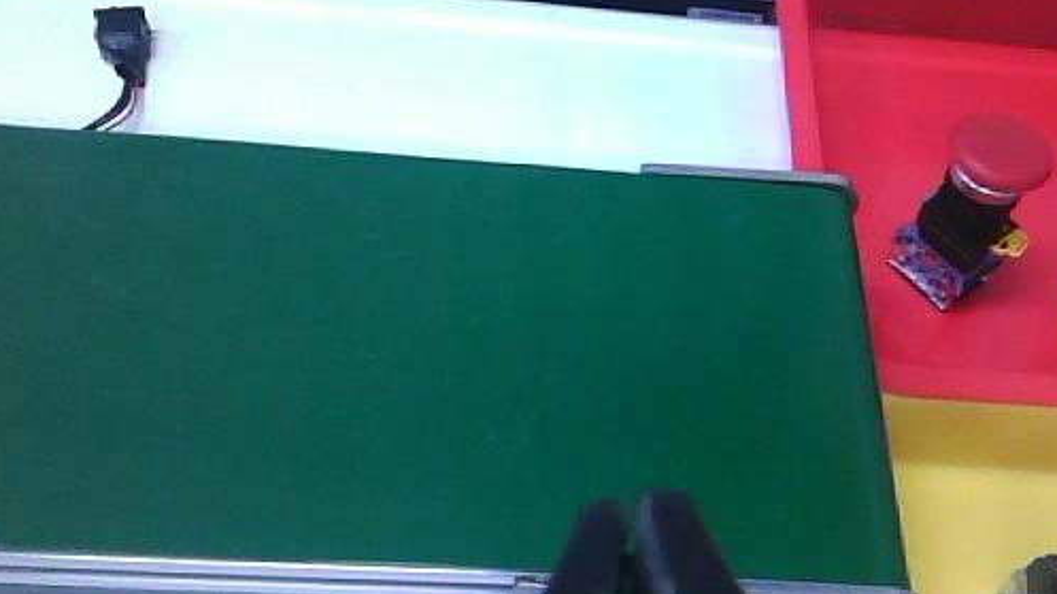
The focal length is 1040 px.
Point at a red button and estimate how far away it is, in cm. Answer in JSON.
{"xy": [1002, 152], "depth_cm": 38.4}
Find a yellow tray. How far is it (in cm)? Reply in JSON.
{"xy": [1002, 482], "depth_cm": 38.6}
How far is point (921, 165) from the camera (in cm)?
48.3
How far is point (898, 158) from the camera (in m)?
0.483
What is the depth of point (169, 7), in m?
0.495
